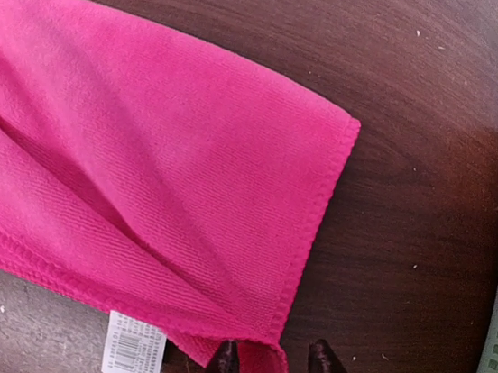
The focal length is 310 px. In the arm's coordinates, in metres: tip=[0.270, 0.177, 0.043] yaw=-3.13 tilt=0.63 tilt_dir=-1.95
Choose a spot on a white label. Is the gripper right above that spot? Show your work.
White label: at (133, 342)
Going straight down, the gripper lands at: (272, 350)
Error right in the picture ≈ -0.051 m
Error up in the picture ≈ -0.004 m
Picture right, in the arm's axes = (cos(yaw), sin(yaw)) = (cos(-3.13), sin(-3.13)) = (-1.000, -0.012)
Picture up, in the arm's axes = (-sin(yaw), cos(yaw)) = (0.012, -1.000)
Move = error right × picture right + error up × picture up = -0.051 × (-1.000, -0.012) + (-0.004) × (0.012, -1.000) = (0.051, 0.005) m
Goal = tip + move = (0.270, 0.177) + (0.051, 0.005) = (0.321, 0.182) m
Distance to move = √(0.051² + 0.005²) = 0.051 m
Lined up (within 0.02 m)? 0.051 ≥ 0.02, so no
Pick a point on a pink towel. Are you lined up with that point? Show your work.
Pink towel: at (158, 173)
Going straight down, the gripper lands at: (272, 350)
Error right in the picture ≈ -0.039 m
Error up in the picture ≈ 0.063 m
Picture right, in the arm's axes = (cos(yaw), sin(yaw)) = (cos(-3.13), sin(-3.13)) = (-1.000, -0.012)
Picture up, in the arm's axes = (-sin(yaw), cos(yaw)) = (0.012, -1.000)
Move = error right × picture right + error up × picture up = -0.039 × (-1.000, -0.012) + 0.063 × (0.012, -1.000) = (0.040, -0.063) m
Goal = tip + move = (0.270, 0.177) + (0.040, -0.063) = (0.310, 0.114) m
Distance to move = √(0.040² + (-0.063)²) = 0.075 m
Lined up (within 0.02 m)? 0.075 ≥ 0.02, so no
